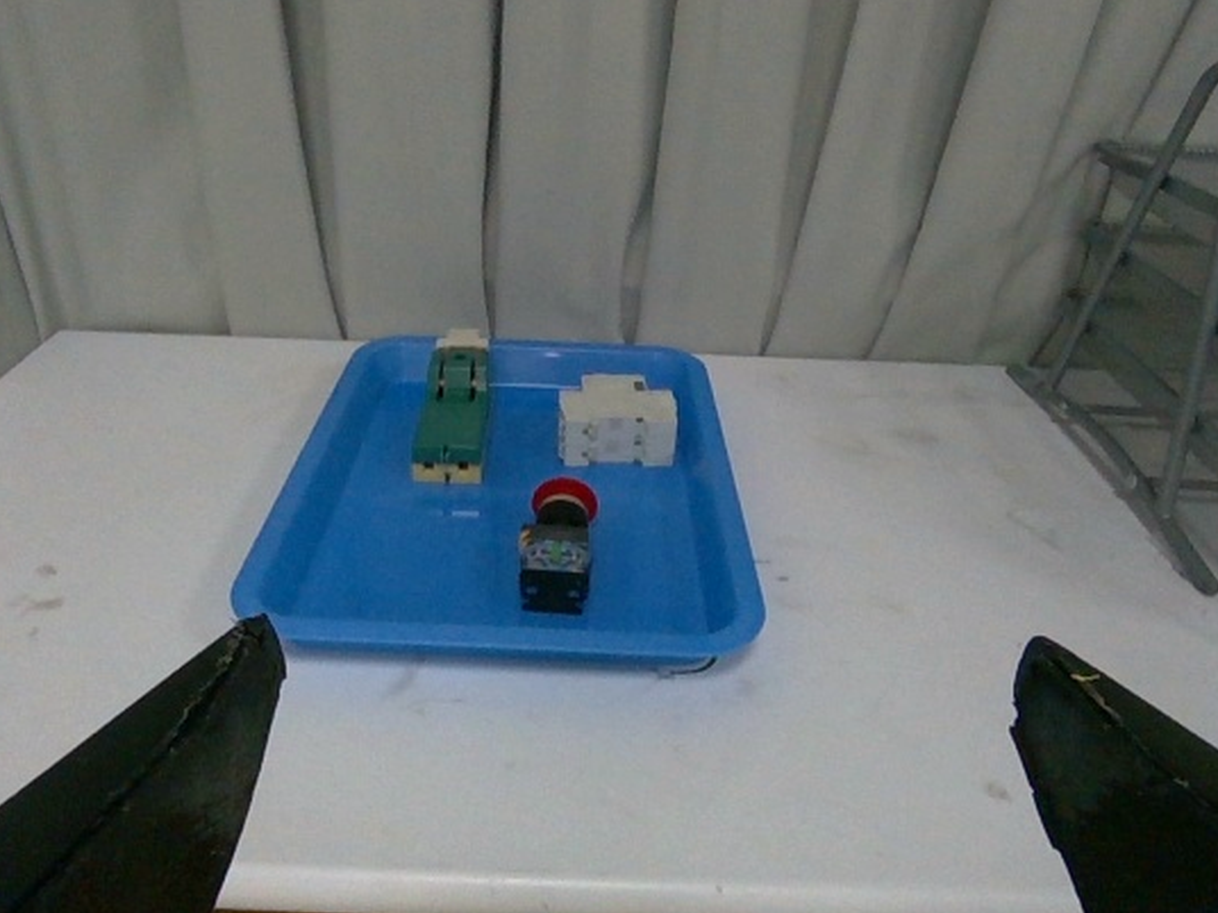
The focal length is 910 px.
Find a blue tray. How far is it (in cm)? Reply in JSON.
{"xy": [371, 562], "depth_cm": 51.6}
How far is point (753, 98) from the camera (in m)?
0.623
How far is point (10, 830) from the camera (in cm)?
6.7
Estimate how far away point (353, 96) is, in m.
0.632
